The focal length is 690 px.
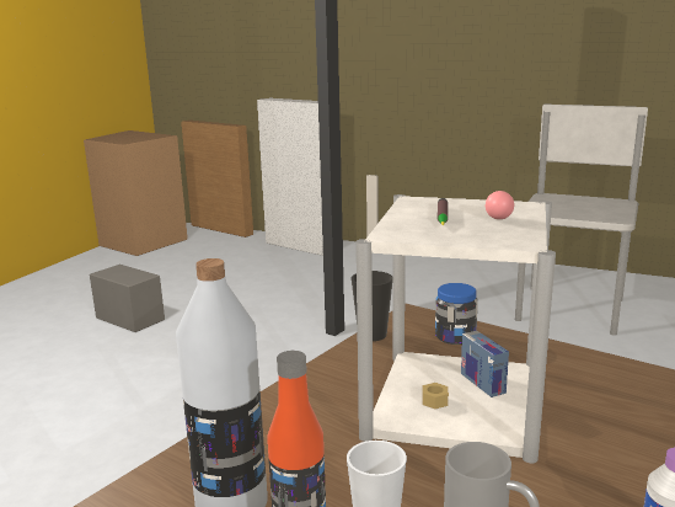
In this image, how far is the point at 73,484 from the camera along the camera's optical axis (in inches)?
75.52

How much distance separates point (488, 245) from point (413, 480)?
31.4 centimetres

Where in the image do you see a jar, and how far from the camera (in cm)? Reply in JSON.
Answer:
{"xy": [455, 311], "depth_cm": 121.4}

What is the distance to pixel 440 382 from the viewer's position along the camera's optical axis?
108.3 centimetres

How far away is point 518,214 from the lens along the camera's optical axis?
98.1 cm

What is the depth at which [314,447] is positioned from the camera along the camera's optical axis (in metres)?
0.71

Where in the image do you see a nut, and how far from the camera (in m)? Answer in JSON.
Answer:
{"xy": [435, 395], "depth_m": 1.004}

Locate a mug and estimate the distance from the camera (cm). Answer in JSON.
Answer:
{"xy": [481, 499], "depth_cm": 72.5}

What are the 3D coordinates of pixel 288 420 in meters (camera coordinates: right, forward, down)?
(-0.051, 0.708, 0.172)

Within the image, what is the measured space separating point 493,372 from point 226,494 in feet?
1.44

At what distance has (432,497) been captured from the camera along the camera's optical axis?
0.84 m

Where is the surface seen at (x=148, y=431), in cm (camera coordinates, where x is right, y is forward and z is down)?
(-59.2, 216.0, 55.6)

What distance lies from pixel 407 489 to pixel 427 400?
0.18 meters

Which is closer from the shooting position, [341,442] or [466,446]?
[466,446]

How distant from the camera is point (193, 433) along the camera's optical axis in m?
0.78

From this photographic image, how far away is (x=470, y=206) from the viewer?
103.3 centimetres

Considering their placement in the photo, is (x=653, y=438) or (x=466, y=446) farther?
(x=653, y=438)

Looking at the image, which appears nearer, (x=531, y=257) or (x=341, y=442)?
(x=531, y=257)

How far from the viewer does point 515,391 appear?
3.435 feet

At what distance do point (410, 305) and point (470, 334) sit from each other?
344 mm
